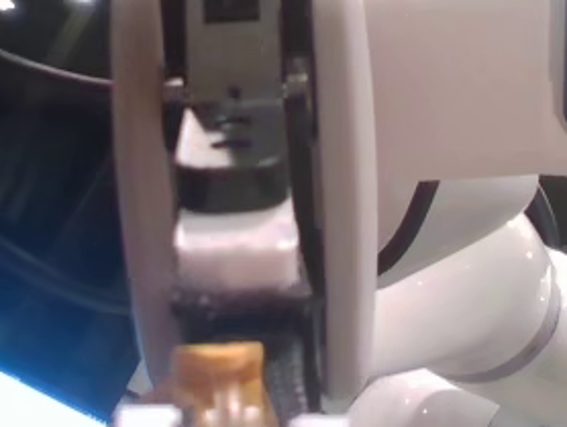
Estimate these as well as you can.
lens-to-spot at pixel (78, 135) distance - 316 centimeters.
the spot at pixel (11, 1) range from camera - 289 centimeters.
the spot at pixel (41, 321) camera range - 284 centimeters.
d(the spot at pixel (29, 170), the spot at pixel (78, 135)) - 15 centimeters.
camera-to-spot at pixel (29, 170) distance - 312 centimeters.
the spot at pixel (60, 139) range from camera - 314 centimeters.
